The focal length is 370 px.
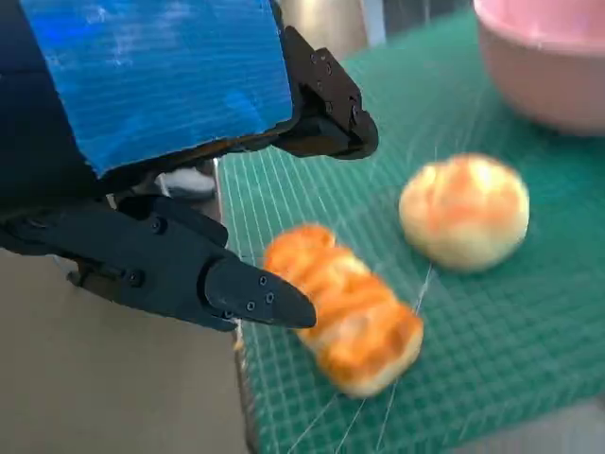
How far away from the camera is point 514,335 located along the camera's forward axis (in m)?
0.215

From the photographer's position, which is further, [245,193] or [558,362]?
[245,193]

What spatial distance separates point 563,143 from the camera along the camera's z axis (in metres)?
0.301

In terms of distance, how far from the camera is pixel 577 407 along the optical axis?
18.6cm

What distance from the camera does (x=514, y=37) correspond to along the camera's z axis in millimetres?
237

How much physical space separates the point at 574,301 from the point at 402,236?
4.42 inches

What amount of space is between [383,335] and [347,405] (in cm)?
5.7

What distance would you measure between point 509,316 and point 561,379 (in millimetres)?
41

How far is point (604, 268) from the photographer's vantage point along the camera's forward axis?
0.746ft

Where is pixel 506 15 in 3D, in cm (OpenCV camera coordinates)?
(17.2, -17.9, 30.8)

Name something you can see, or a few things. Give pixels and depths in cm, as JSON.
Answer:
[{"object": "bun", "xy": [465, 213], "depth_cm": 22.6}, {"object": "loaf", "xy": [345, 321], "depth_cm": 18.8}, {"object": "bowl", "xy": [548, 57], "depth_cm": 23.0}]

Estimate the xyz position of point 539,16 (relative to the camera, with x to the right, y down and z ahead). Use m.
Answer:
(0.205, -0.183, 0.316)

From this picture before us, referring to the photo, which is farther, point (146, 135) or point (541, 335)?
point (541, 335)

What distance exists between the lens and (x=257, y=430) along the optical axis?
0.215m

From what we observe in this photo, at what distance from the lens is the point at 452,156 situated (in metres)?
0.322

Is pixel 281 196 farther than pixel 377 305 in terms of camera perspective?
Yes

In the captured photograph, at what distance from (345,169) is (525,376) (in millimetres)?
214

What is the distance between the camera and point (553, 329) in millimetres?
212
